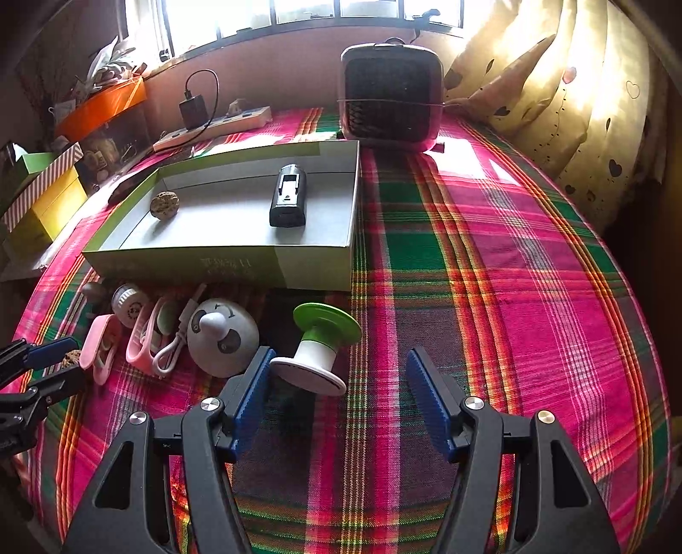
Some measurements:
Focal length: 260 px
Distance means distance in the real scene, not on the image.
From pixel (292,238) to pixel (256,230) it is 3.3 cm.
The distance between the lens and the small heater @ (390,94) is 21.7 cm.
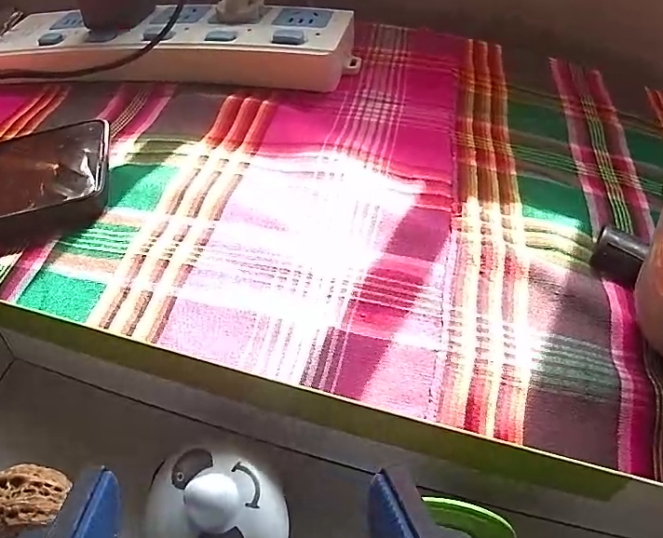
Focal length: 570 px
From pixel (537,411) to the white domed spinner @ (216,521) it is 11.1 cm.
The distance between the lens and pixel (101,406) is 17.2 cm.
